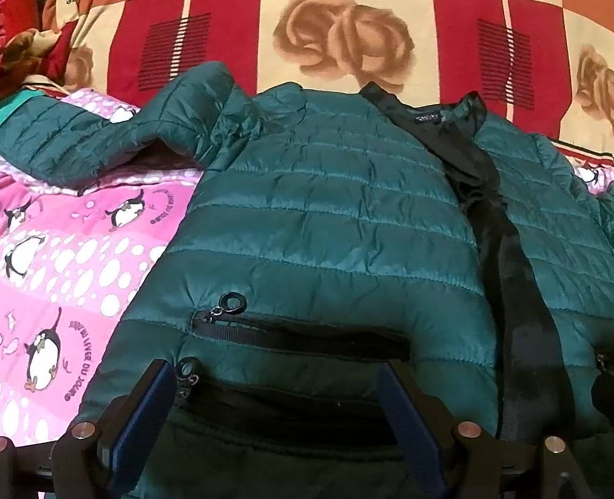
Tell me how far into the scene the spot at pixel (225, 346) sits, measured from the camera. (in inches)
It's roughly 6 inches from the lens.

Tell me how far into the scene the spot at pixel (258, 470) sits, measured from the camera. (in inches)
It's roughly 4 inches from the lens.

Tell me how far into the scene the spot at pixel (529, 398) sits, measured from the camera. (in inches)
It's roughly 5 inches from the lens.

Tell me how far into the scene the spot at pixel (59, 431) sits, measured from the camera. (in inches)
It's roughly 5 inches from the lens.

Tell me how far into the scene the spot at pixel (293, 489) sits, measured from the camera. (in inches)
It's roughly 4 inches from the lens.

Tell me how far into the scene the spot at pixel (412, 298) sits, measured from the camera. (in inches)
It's roughly 7 inches from the lens.

